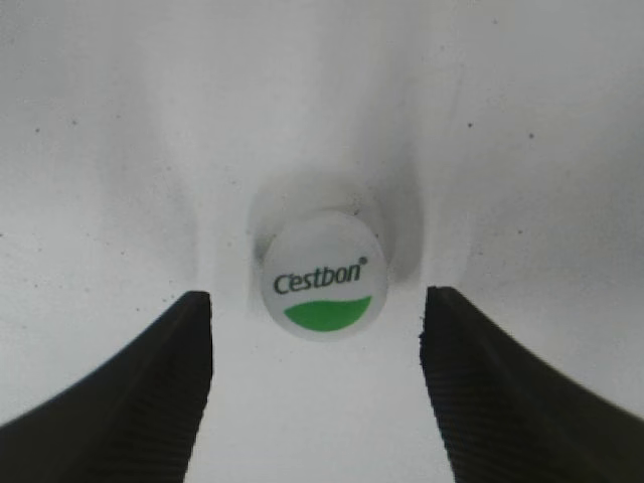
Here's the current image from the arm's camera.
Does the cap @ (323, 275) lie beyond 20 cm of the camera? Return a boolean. False
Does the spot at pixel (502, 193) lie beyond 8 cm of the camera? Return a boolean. True
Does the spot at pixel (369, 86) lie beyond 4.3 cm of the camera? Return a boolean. True
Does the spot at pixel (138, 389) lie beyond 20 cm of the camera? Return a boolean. False
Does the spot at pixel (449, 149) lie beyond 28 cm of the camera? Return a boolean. False
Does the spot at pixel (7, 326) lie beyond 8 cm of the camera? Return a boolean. True
